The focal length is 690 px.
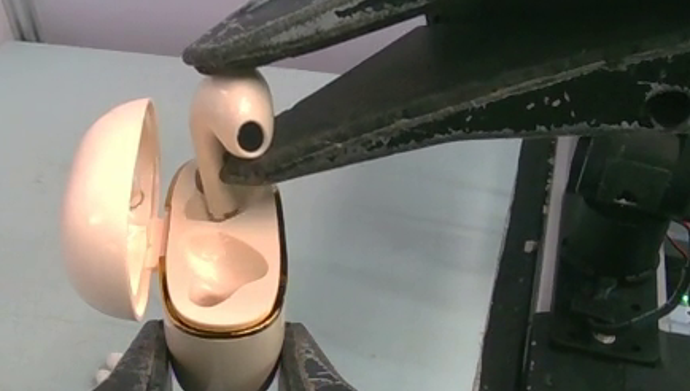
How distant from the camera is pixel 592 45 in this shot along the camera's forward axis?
0.413 feet

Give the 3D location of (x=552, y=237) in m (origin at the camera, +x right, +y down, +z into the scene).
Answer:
(0.167, 0.036, 0.592)

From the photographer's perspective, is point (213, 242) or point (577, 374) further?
point (577, 374)

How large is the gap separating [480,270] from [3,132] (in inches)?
21.17

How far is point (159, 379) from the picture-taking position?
10.5 cm

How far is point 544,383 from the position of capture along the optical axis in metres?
0.48

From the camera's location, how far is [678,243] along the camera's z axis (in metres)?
0.58

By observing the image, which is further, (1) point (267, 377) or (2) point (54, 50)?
(2) point (54, 50)

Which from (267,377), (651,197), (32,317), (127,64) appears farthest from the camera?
(127,64)

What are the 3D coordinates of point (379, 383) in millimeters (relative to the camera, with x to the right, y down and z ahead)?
(23, 132, 476)

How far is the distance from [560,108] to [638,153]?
357 millimetres

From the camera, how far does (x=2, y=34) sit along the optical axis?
3.040ft

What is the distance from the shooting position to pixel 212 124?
120mm

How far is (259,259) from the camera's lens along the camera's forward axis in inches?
4.84

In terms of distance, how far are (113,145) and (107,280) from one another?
2.6cm

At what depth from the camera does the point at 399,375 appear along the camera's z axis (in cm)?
48.1

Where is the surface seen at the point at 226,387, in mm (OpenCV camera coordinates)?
(-21, 34, 117)

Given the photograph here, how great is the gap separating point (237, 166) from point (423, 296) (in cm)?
43.5

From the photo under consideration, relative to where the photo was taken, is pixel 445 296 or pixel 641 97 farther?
pixel 445 296

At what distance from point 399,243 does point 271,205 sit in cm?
46.4

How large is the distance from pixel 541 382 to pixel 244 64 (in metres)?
0.41

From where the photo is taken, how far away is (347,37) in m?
0.12

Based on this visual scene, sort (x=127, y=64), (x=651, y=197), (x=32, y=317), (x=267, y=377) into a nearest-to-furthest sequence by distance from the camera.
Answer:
(x=267, y=377), (x=651, y=197), (x=32, y=317), (x=127, y=64)
